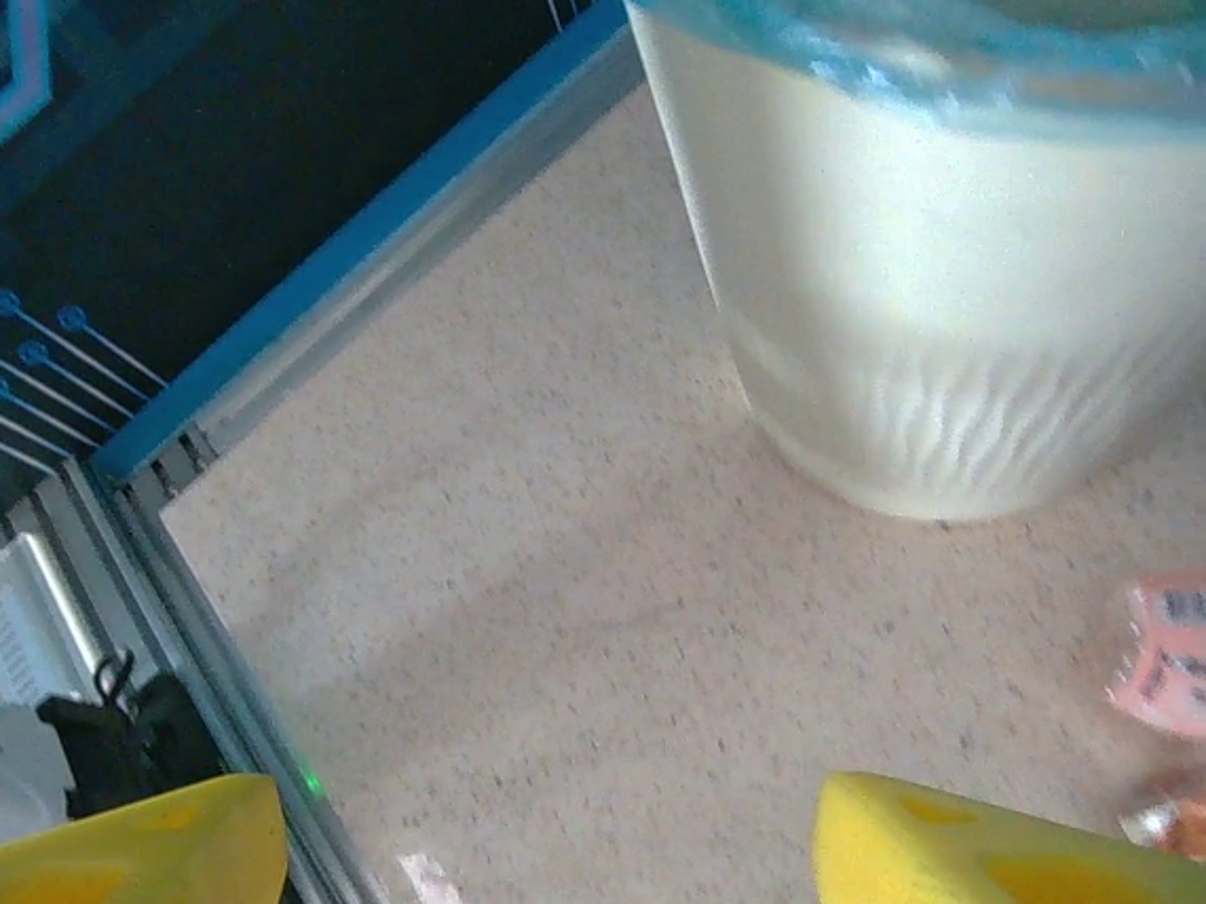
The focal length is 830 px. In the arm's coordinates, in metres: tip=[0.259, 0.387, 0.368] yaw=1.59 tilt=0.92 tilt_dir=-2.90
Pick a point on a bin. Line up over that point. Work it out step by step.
Bin: pixel (945, 193)
Where the gripper would land: (747, 863)
Offset right in the image ~ 0.080 m
Offset up in the image ~ 0.143 m
Image right, in the arm's axes = (cos(yaw), sin(yaw)) = (cos(1.59), sin(1.59)) = (-0.019, 1.000)
Image up, in the arm's axes = (-sin(yaw), cos(yaw)) = (-1.000, -0.019)
Move = offset right * image right + offset up * image up = 0.080 * (-0.019, 1.000) + 0.143 * (-1.000, -0.019) = (-0.145, 0.077) m
Goal = tip + move = (0.259, 0.387) + (-0.145, 0.077) = (0.114, 0.464) m
Length of the move = sqrt((-0.145)**2 + 0.077**2) = 0.164 m
Lined up before the move (within 0.02 m)? 0.164 >= 0.02, so no
